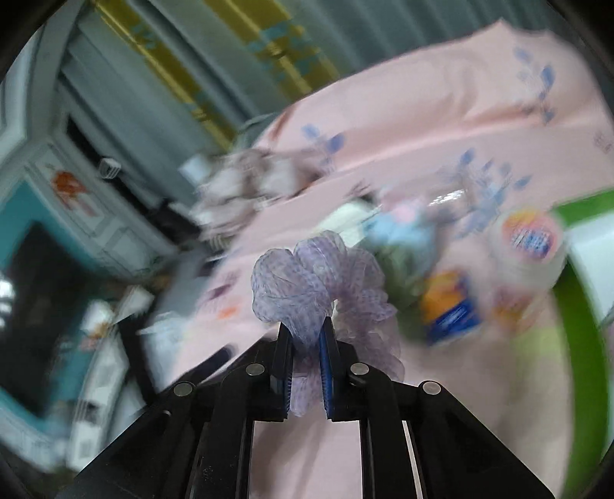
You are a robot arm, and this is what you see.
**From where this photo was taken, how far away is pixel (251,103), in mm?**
Pixel (251,103) sits about 855 millimeters away.

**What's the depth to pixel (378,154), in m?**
Approximately 0.51 meters.

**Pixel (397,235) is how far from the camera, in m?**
0.23 meters.

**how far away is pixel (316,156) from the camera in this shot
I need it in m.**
Somewhere near 0.58 meters.

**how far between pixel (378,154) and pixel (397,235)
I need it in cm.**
Estimated: 37 centimeters.

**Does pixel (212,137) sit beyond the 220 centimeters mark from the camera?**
no

